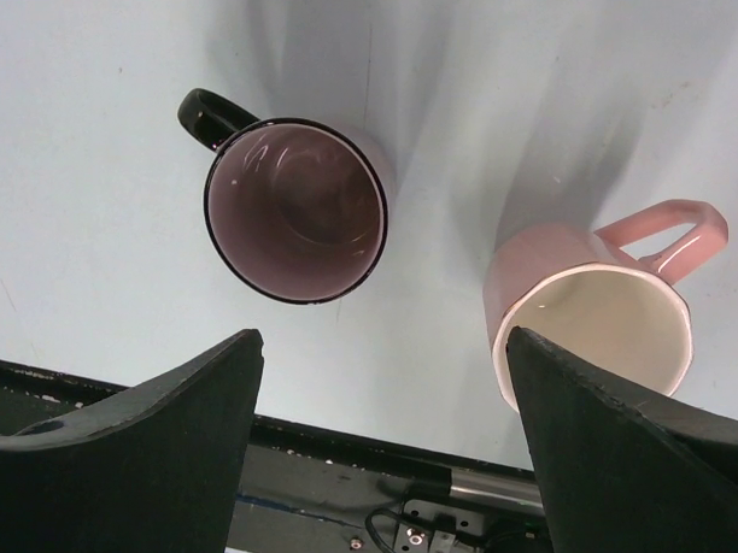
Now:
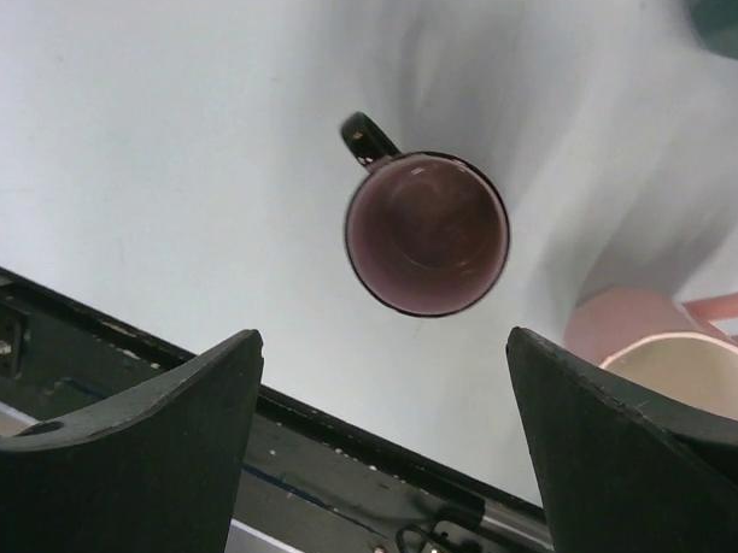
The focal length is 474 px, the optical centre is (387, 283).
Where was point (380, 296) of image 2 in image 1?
[267, 291]
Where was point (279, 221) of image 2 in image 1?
[165, 226]
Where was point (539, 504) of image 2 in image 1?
[504, 462]
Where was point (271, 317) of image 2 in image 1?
[186, 329]
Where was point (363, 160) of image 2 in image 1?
[211, 144]
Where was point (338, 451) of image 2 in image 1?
[290, 452]
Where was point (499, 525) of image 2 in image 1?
[469, 492]
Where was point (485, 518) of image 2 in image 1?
[453, 488]
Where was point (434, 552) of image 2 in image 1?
[409, 532]
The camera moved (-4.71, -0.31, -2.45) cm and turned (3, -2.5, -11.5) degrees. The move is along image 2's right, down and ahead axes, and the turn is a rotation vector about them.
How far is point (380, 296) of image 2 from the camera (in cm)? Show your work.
In image 1: (267, 291)
Lens distortion: small
With the camera's turn undone = (267, 291) rotated by (-3, 2.5, 11.5) degrees = (287, 294)
Disparity in x = 287 - 380 = -93 px
Pixels from centre = 287 - 387 = -100 px
Depth = (focal length · move right - pixels from centre · move ahead) / disparity = (474 · (-4.71) - (-100) · (-2.45)) / (-93) = (-2232.54 - 245) / (-93) = -2477.54 / (-93) = 26.6 cm
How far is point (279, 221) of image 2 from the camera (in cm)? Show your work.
In image 1: (165, 226)
Lens distortion: small
With the camera's turn undone = (165, 226) rotated by (-3, 2.5, 11.5) degrees = (204, 212)
Disparity in x = 204 - 279 = -75 px
Pixels from centre = 204 - 387 = -183 px
Depth = (focal length · move right - pixels from centre · move ahead) / disparity = (474 · (-4.71) - (-183) · (-2.45)) / (-75) = (-2232.54 - 448.35) / (-75) = -2680.89 / (-75) = 35.7 cm
